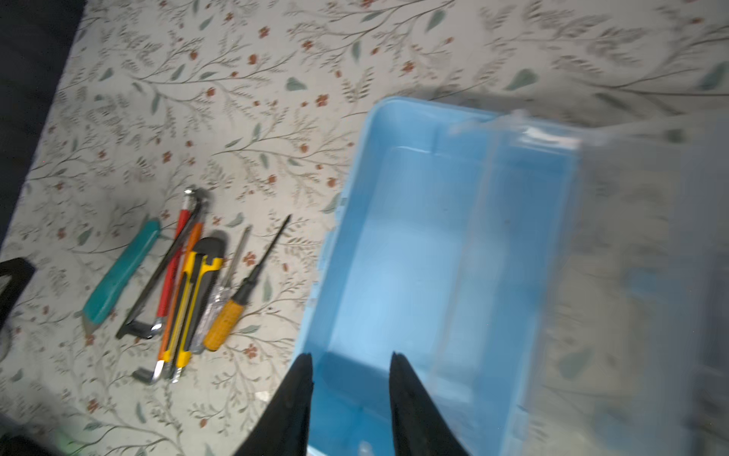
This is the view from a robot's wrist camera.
Please tell me the depth of the orange-handled screwdriver seen at (229, 315) as seen from the camera. Roughly is fine. 28 centimeters
How much lateral travel brings the tool tip in line with the orange-handled screwdriver seen at (229, 315)? Roughly is fine. 13 centimeters to the left
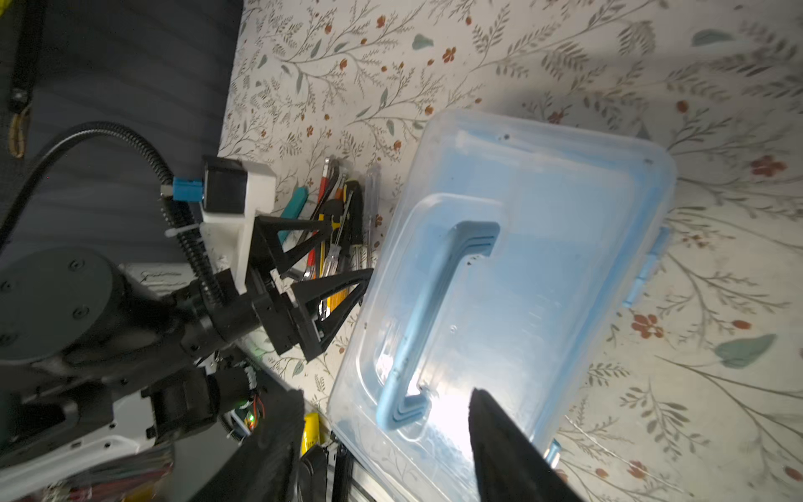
Please tell me the depth of the blue handle seen at (472, 236) as seen from the camera. Roughly is fine. 14 centimeters
How much lateral travel brings the tool tip in line with the blue handle seen at (472, 236)? Roughly is fine. 4 centimeters to the right
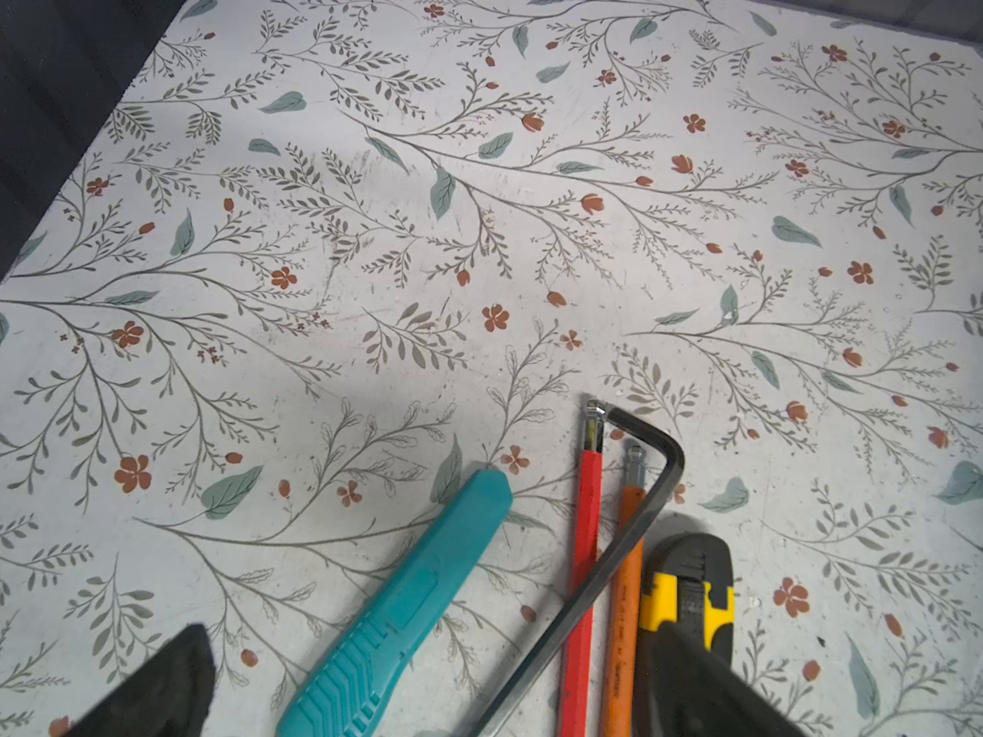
Please tell me the depth of the teal knife as seen from the camera. Roughly is fine. 19 centimeters
How much lateral travel brings the tool tip in line with the teal knife? Roughly is fine. 4 centimeters to the left
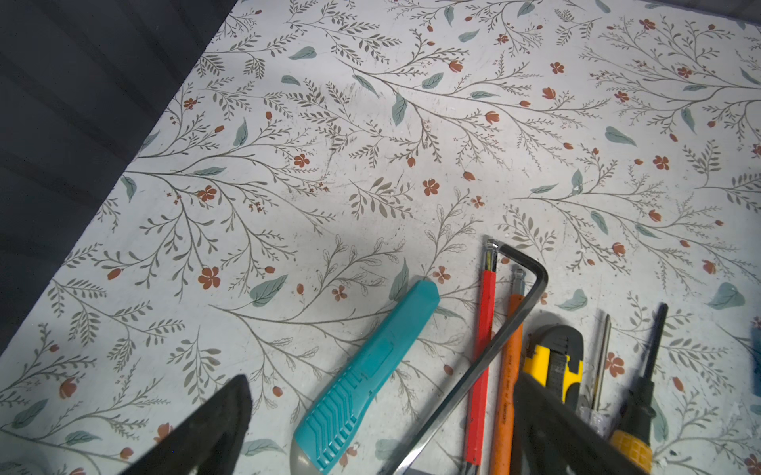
Please tell me the depth of the blue handle seen at (326, 431) as seen from the camera. Roughly is fine. 18 centimeters
How much lateral travel brings the tool tip in line with the blue handle seen at (326, 431)? Roughly is fine. 4 centimeters to the left
